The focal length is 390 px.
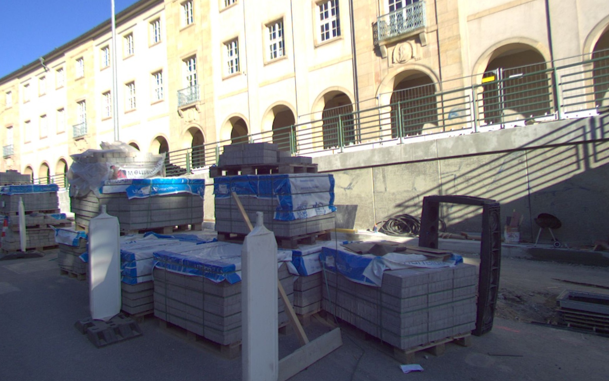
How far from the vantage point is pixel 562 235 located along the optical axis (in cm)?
896

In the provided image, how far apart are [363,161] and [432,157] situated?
6.64ft

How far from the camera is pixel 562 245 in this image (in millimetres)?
8550

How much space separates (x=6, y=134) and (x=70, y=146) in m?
13.5

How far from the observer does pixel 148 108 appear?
27.2 m

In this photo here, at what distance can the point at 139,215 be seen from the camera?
5.02m

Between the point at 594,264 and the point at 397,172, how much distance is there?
4900mm

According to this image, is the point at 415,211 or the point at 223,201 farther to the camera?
the point at 415,211

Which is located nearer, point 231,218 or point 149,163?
point 231,218

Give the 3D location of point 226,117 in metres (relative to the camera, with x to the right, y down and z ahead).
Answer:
(-4.61, -4.19, 22.72)

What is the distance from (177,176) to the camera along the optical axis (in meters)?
5.56

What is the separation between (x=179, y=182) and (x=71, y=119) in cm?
3370

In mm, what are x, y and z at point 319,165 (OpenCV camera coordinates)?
(178, -311, 4962)

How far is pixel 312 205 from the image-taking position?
436cm

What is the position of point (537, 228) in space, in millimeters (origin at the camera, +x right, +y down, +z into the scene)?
(5313, 839, 9282)

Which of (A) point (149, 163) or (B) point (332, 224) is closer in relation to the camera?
(B) point (332, 224)

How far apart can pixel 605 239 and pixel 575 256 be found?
91cm

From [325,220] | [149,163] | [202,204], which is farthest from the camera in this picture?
[149,163]

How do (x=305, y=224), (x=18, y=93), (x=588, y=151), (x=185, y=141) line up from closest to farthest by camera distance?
(x=305, y=224) → (x=588, y=151) → (x=185, y=141) → (x=18, y=93)

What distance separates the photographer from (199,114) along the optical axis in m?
23.9

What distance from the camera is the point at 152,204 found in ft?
16.9

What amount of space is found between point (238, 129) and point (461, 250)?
60.5ft

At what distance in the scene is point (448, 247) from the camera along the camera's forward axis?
9.79m
